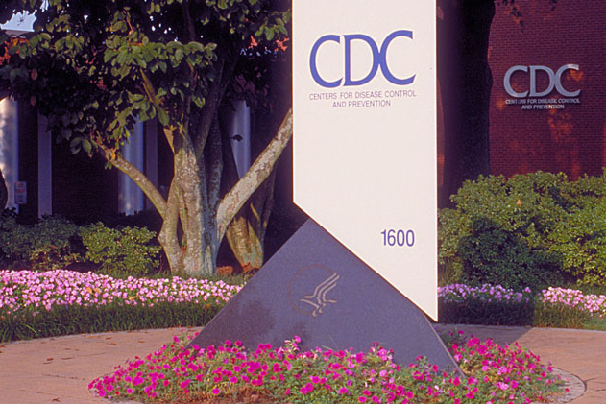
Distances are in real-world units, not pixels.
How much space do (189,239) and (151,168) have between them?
35.3ft

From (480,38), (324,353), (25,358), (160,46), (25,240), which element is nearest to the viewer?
(324,353)

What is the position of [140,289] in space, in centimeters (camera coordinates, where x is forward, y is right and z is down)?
(1322, -182, 98)

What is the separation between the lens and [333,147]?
9.10 meters

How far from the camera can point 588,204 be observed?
1649 cm

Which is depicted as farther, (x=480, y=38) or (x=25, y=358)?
(x=480, y=38)

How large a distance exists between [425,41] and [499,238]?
6.88m

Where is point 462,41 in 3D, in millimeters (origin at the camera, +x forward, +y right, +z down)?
(20060, 2761, -2778)

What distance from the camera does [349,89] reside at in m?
8.99

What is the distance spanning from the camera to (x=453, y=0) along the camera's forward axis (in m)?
19.4

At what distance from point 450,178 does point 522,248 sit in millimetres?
5326

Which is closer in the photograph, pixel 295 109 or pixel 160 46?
pixel 295 109

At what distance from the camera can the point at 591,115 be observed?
102 feet

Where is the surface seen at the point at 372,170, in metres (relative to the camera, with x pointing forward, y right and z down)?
(8.97, 0.53, -0.24)

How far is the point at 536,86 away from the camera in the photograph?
1260 inches

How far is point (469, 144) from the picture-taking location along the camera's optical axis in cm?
2010

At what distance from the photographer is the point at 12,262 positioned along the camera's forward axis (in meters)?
16.9

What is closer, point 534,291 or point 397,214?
point 397,214

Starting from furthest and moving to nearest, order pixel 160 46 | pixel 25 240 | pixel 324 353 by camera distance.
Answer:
pixel 25 240 > pixel 160 46 > pixel 324 353

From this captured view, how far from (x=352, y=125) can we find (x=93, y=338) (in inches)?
171

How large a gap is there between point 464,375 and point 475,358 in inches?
23.9

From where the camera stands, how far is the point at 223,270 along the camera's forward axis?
1740 cm

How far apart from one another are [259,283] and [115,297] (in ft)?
13.9
